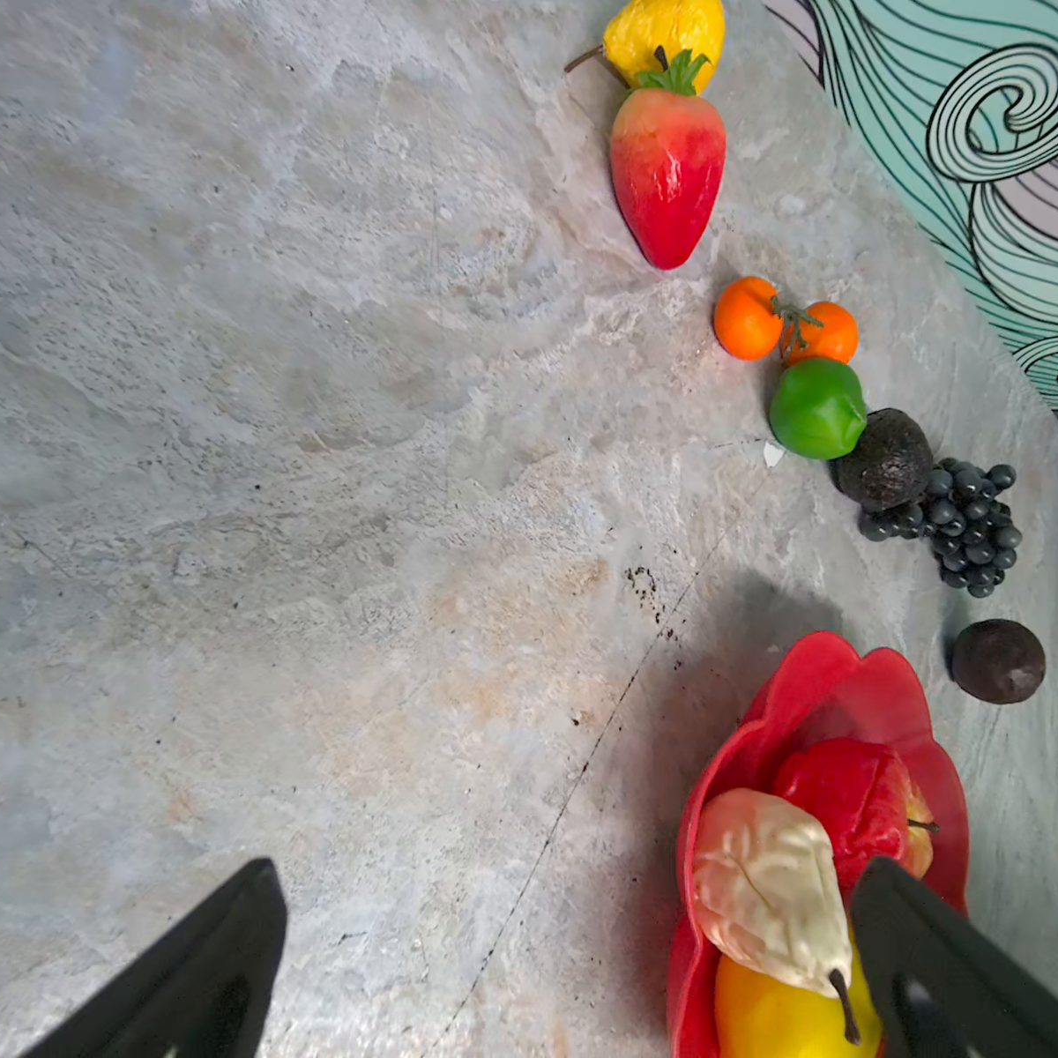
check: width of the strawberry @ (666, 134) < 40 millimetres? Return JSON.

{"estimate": false}

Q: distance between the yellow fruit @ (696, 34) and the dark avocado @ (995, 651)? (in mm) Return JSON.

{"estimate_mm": 432}

